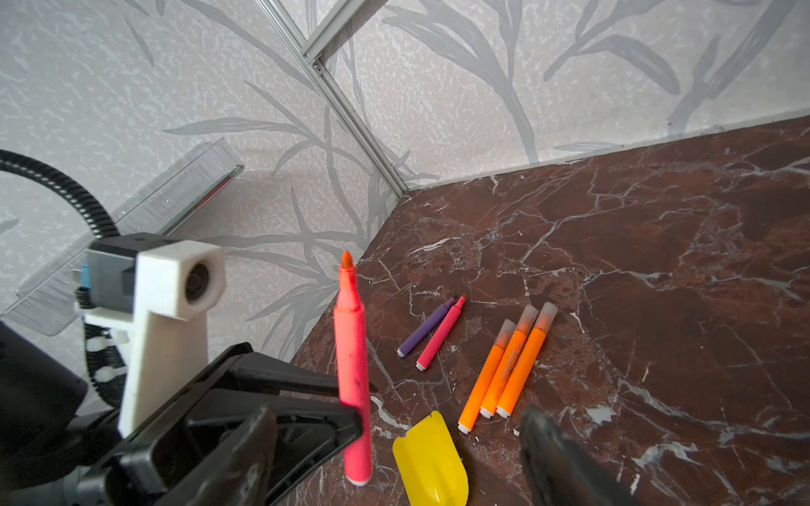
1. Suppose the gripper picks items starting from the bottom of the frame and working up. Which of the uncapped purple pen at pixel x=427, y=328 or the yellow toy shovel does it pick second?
The uncapped purple pen
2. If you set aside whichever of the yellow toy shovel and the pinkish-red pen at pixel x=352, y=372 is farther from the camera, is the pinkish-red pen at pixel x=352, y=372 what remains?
Yes
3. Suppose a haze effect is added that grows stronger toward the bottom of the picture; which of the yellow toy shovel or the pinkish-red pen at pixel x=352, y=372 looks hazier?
The yellow toy shovel
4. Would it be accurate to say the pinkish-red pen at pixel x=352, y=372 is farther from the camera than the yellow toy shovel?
No
